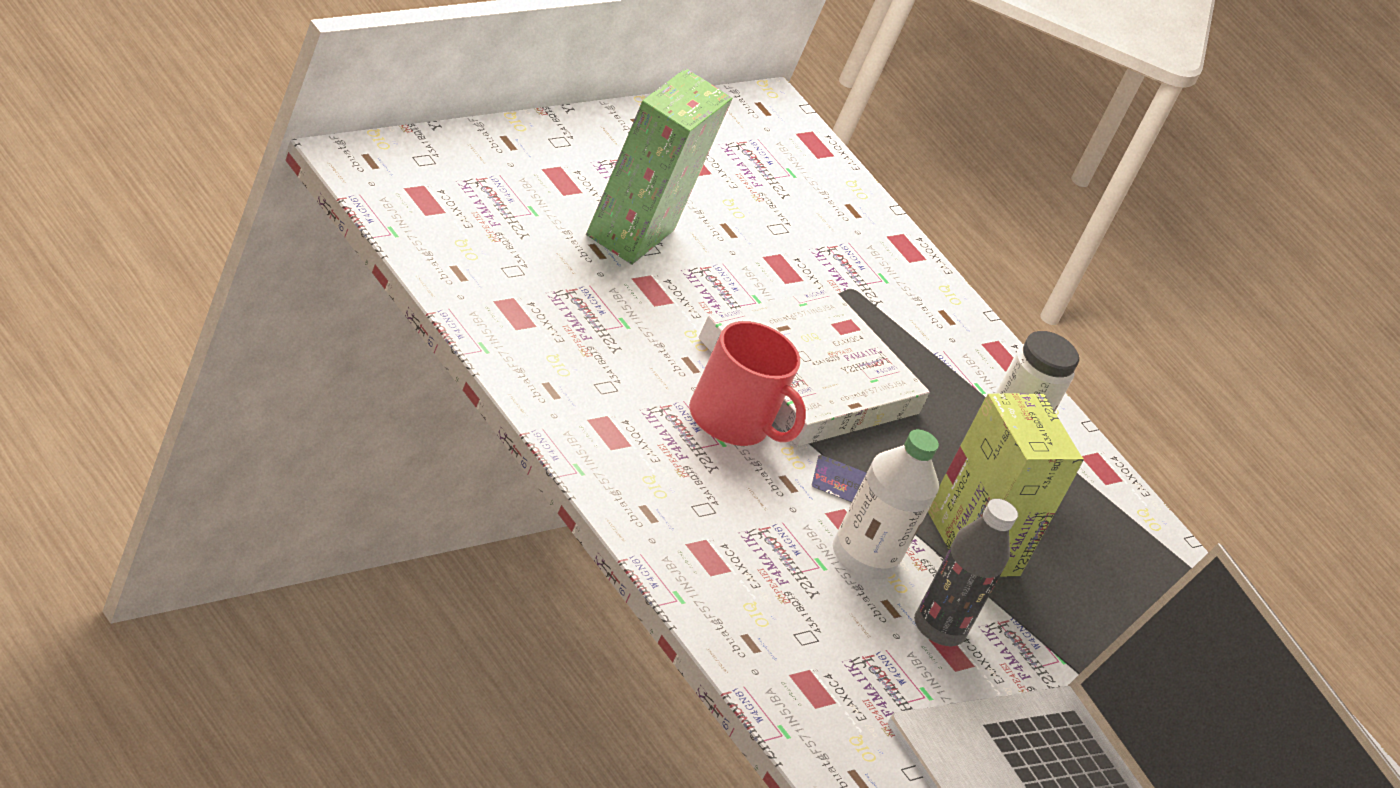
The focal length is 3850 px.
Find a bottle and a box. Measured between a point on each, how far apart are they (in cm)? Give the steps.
Bottle: at (888, 508), depth ~ 367.7 cm
Box: at (658, 165), depth ~ 391.3 cm
Offset across the image ~ 40.8 cm
Depth offset = 391.3 - 367.7 = 23.6 cm
Distance = sqrt(offset across the image**2 + depth offset**2) = sqrt(40.8**2 + 23.6**2) = 47.1 cm
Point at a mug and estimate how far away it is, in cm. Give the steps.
Location: (748, 385)
Edge pixels: (732, 444), (782, 334)
Apparent size = sqrt((782 - 732)**2 + (444 - 334)**2) = 121 px
Real size ~ 12.2 cm
Depth = focal length * real size / apparent size = 3850 * 12.2 / 121 = 388.2 cm
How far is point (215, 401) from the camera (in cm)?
417.7
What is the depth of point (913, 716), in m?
3.579
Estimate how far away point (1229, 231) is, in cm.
582.4
